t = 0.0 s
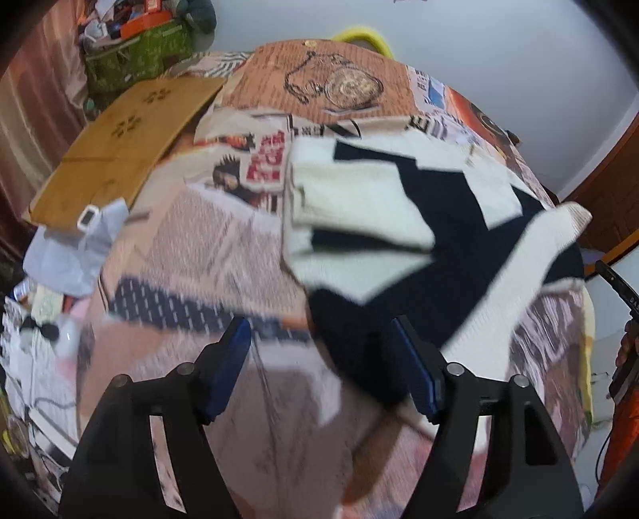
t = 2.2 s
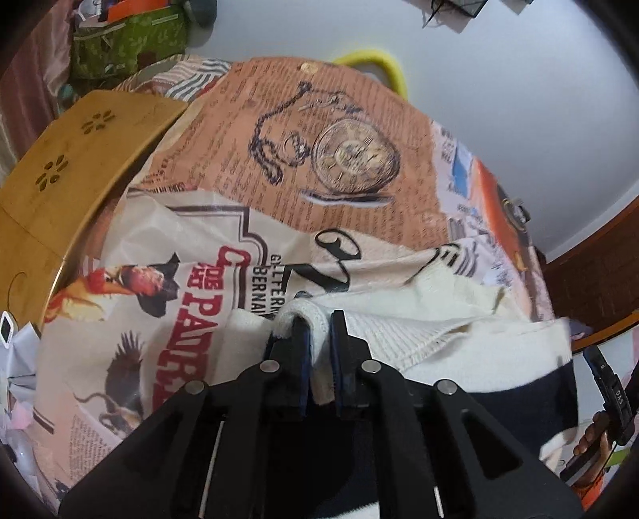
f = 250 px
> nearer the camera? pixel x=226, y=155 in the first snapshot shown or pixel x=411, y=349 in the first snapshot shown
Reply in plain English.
Pixel x=411, y=349 in the first snapshot shown, I think.
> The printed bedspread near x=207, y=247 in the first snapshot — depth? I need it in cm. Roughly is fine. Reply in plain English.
Roughly 21 centimetres.
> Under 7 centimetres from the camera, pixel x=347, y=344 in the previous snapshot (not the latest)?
no
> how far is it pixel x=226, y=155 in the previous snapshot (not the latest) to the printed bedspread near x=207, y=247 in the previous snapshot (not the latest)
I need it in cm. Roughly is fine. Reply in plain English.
15 centimetres or so.
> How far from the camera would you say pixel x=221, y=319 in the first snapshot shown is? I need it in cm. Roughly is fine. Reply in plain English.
About 18 centimetres.
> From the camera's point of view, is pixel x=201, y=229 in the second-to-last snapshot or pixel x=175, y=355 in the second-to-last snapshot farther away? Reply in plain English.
I'd go with pixel x=201, y=229 in the second-to-last snapshot.
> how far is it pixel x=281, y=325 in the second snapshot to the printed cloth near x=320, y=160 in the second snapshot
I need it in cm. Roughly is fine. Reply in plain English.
Best guess: 29 centimetres.
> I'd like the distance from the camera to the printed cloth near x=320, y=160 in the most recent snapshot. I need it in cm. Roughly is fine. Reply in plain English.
Looks like 34 centimetres.
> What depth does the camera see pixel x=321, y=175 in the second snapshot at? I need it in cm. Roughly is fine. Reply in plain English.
34 centimetres, roughly.
